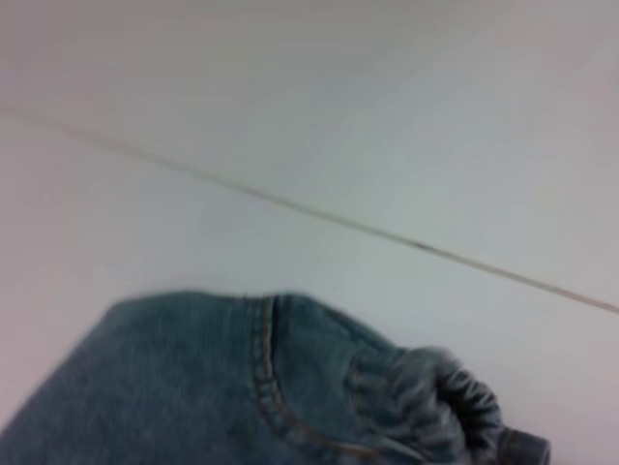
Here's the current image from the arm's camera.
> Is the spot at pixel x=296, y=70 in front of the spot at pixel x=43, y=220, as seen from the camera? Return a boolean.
False
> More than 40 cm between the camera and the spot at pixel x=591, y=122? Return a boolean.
True
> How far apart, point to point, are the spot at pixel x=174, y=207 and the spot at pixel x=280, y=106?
15.7 cm.
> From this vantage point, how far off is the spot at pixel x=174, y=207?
45.0 cm.
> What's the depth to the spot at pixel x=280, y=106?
54.5 cm.
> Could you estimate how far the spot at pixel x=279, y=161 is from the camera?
48.3 cm.
